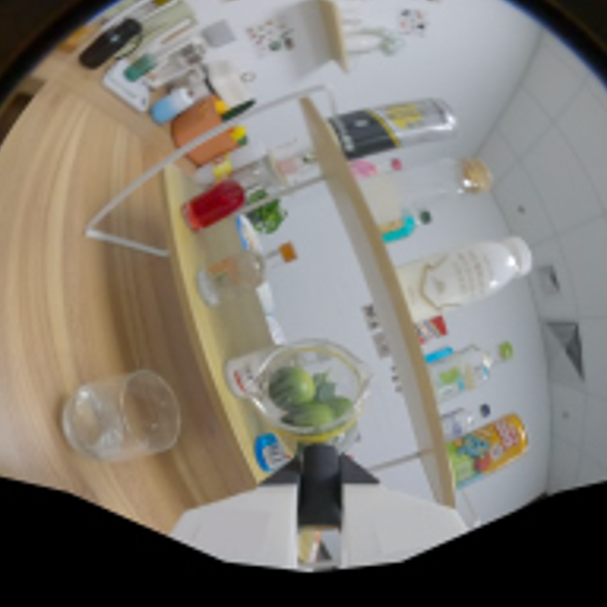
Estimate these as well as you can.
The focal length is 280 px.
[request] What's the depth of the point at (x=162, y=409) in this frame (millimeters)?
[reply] Its depth is about 194 millimeters.
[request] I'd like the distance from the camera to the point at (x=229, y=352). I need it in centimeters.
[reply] 26.9 centimeters from the camera.
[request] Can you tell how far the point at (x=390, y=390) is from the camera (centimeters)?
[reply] 192.6 centimeters from the camera.
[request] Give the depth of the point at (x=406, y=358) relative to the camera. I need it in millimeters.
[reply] Roughly 213 millimeters from the viewpoint.
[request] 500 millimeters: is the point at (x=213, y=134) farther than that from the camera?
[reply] Nope.
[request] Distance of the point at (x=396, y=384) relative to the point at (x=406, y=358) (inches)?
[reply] It's about 74.7 inches.
